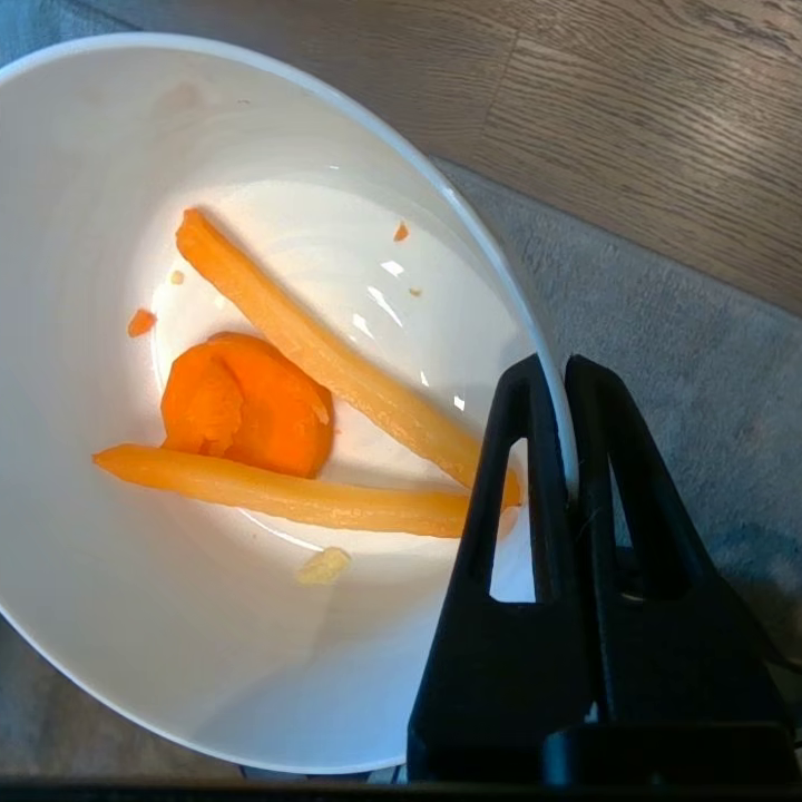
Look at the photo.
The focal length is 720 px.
distance from camera to the white dish (inches)? Just the number.
5.4
distance from camera to the scraps (inches)? Just the number.
5.7
Tell me how wide the scraps is. Answer in inches. Just the number.
1.4
